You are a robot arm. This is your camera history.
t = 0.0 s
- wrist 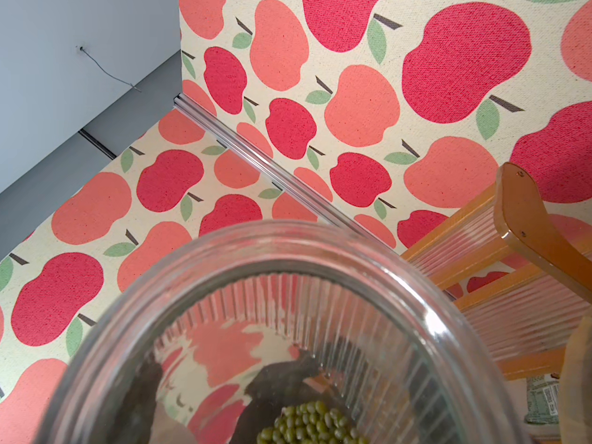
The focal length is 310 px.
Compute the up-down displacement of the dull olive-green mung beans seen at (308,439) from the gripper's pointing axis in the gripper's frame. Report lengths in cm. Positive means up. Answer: -1.3
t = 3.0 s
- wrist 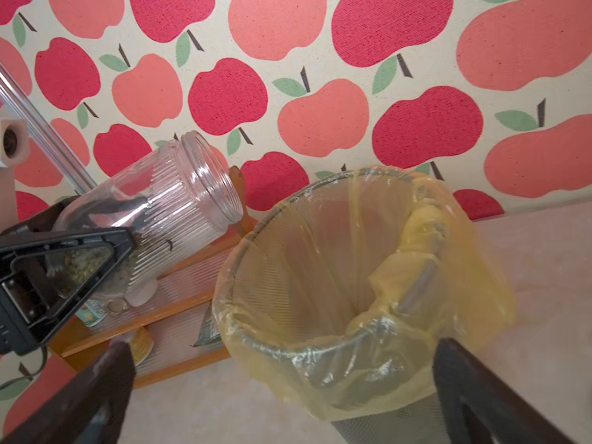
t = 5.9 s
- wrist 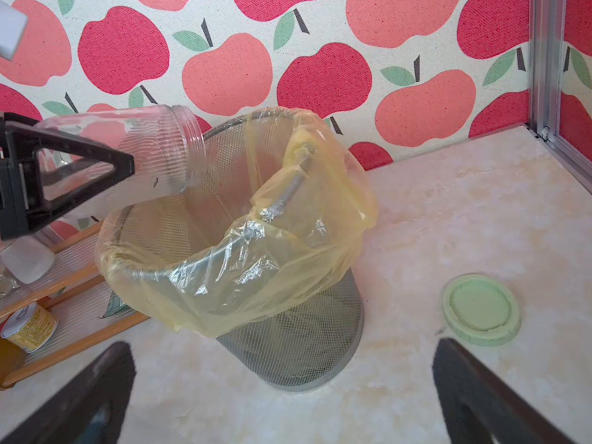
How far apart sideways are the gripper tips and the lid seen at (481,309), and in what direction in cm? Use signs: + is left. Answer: -24.2
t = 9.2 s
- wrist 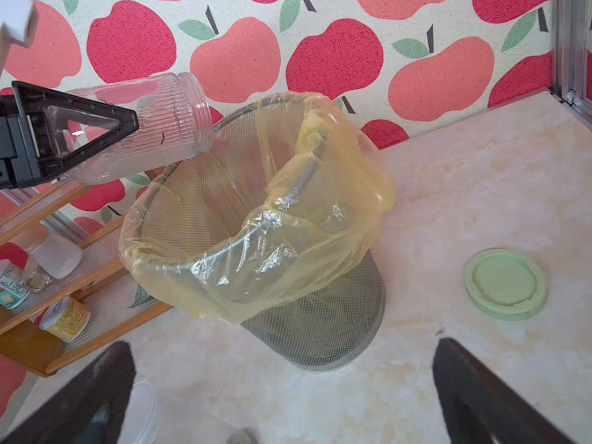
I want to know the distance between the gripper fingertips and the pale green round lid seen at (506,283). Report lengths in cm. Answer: 39.3
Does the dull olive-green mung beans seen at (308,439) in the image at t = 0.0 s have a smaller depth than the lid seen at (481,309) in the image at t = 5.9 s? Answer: yes
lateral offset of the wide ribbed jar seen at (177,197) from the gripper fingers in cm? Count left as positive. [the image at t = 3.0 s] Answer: +7.1
